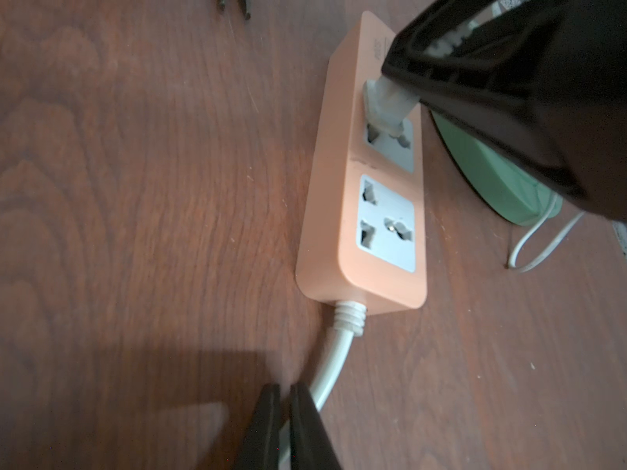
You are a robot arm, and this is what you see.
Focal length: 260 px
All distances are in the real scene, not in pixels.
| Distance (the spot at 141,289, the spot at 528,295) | 28.8cm |
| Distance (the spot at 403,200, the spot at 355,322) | 5.3cm |
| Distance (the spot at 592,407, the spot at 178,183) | 37.5cm |
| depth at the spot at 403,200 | 11.9cm |
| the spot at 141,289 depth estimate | 8.0cm |
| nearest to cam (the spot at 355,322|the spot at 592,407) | the spot at 355,322 |
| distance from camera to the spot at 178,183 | 9.5cm |
